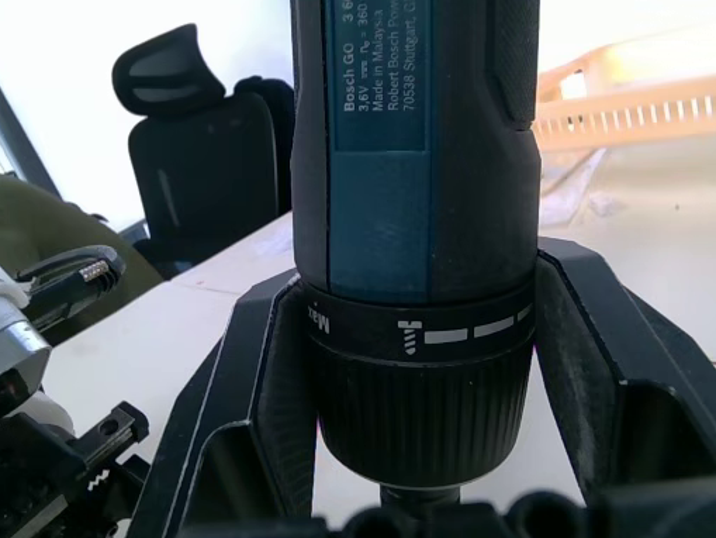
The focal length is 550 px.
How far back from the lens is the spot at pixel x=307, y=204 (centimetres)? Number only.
7.8
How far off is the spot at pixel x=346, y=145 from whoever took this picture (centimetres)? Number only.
7.1
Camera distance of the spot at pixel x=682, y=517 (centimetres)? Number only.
4.9
